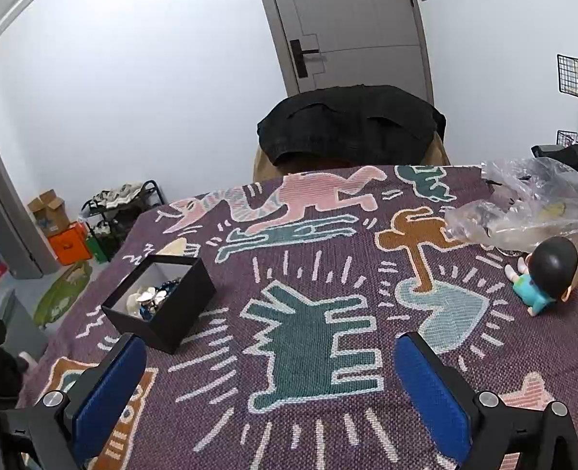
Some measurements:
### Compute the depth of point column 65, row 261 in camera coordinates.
~2.19 m

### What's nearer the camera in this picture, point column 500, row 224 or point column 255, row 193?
Point column 500, row 224

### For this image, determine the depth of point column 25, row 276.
~2.18 m

